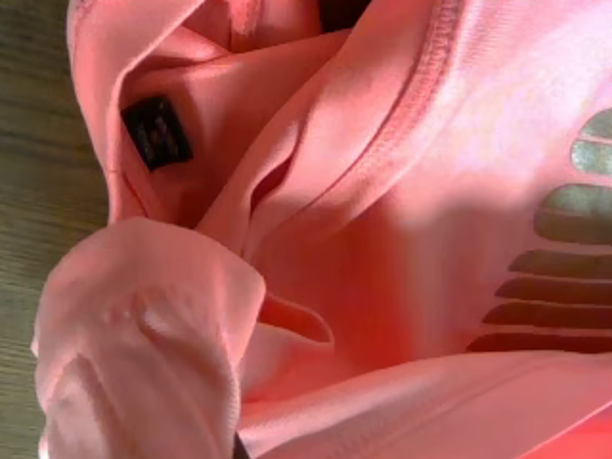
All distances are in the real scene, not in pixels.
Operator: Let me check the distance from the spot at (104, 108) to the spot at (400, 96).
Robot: 65 mm
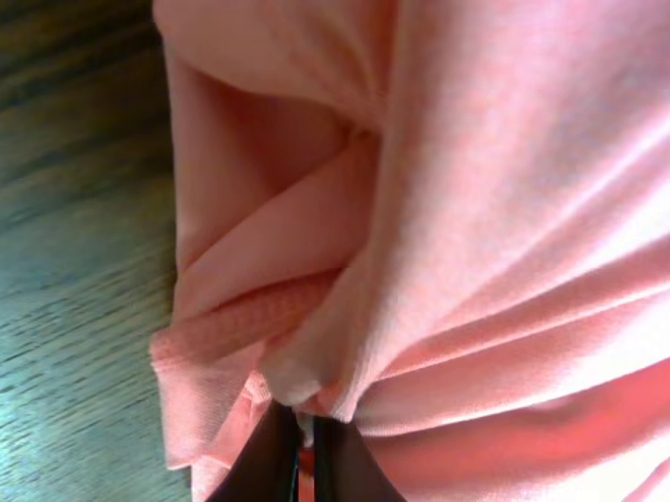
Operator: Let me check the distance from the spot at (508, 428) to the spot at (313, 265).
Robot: 74 mm
